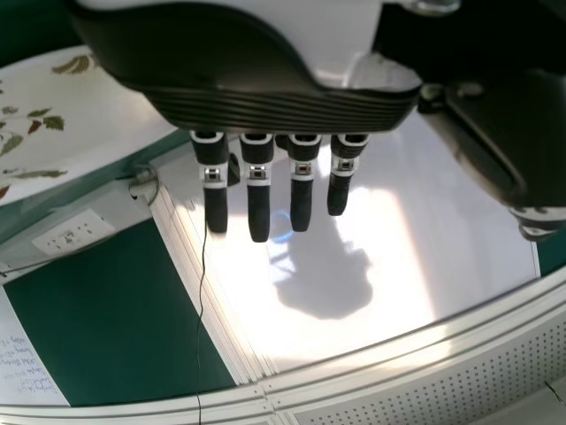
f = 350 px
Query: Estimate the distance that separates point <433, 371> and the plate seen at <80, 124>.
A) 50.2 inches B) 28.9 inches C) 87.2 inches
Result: B)
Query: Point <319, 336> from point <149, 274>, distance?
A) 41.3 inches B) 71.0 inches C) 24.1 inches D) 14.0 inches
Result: D)
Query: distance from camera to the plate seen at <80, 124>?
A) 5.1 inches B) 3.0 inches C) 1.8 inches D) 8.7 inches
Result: D)
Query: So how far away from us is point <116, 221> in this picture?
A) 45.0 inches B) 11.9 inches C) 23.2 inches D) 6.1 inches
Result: C)
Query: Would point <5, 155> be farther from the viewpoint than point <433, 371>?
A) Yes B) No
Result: B)
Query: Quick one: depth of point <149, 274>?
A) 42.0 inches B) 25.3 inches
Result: B)
